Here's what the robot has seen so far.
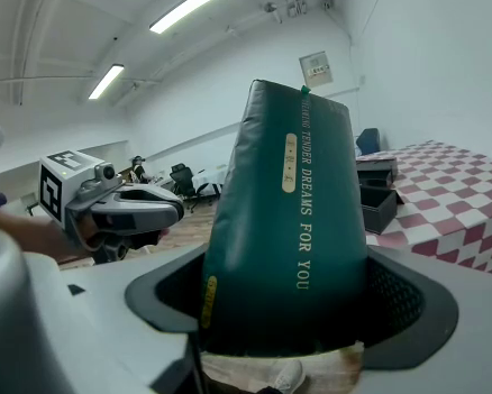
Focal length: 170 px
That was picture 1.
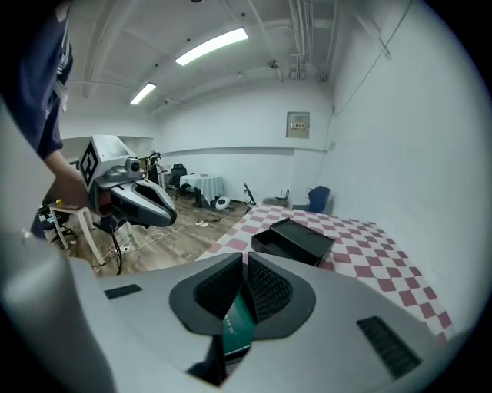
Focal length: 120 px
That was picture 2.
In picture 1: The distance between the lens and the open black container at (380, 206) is 39 centimeters.
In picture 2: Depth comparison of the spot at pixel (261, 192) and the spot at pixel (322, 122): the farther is the spot at pixel (261, 192).
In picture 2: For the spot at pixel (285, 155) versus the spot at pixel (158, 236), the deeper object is the spot at pixel (285, 155).
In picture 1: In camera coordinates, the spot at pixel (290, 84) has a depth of 244 centimeters.
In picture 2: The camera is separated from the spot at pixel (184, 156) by 357 centimeters.
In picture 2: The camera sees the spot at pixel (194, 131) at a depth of 309 centimeters.
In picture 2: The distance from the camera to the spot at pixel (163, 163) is 416 centimeters.
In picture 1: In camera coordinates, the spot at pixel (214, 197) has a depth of 430 centimeters.
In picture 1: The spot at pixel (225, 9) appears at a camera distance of 174 centimeters.
